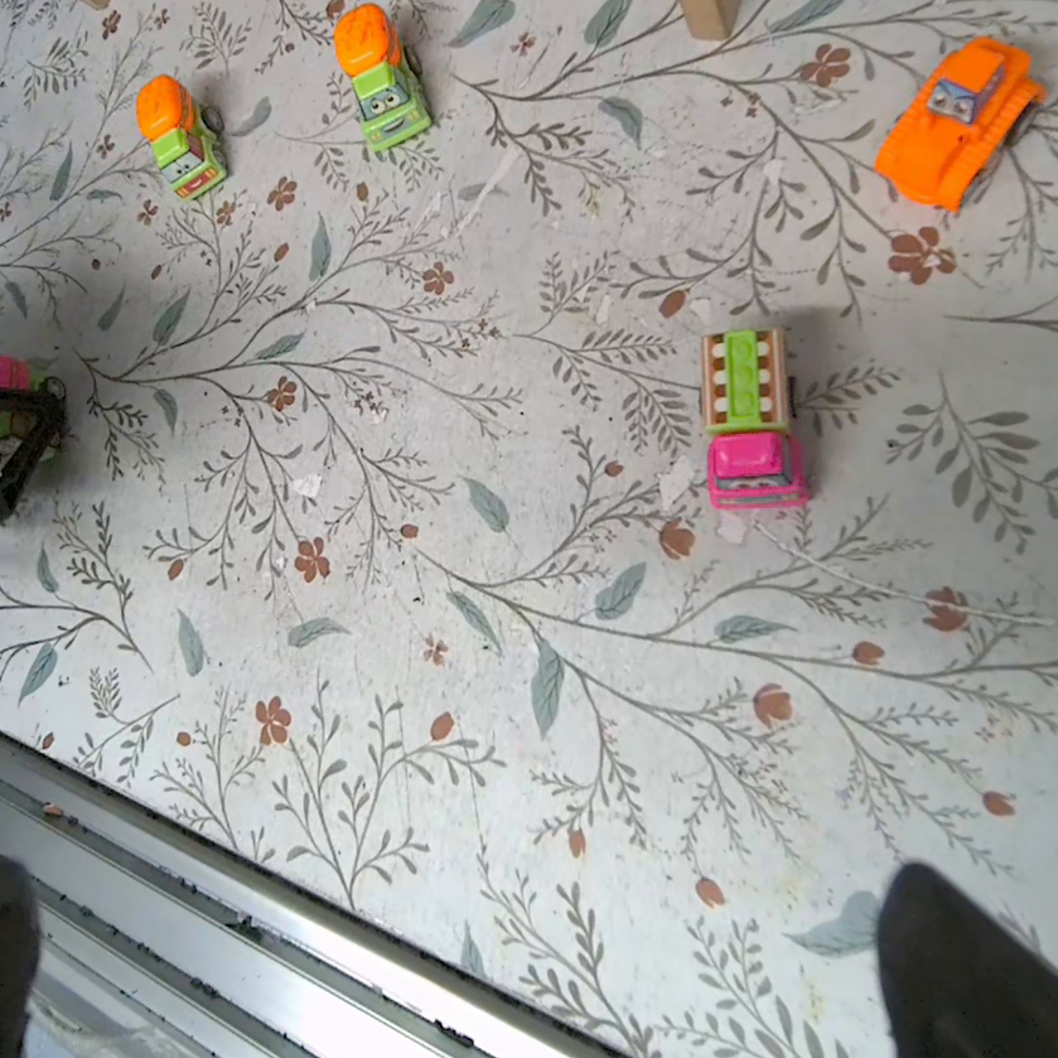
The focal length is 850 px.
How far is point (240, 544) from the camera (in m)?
0.380
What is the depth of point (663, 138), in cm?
32.5
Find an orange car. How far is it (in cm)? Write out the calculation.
Pixel: (977, 93)
Opposite edges: (922, 91), (998, 149)
Span in pixels = sqrt((998 - 922)^2 + (149 - 91)^2) = 96 px
Real span ≈ 2.8 cm
Distance = focal length * real span / span in pixels = 850 * 2.8 / 96 = 24.8 cm
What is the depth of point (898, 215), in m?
0.280
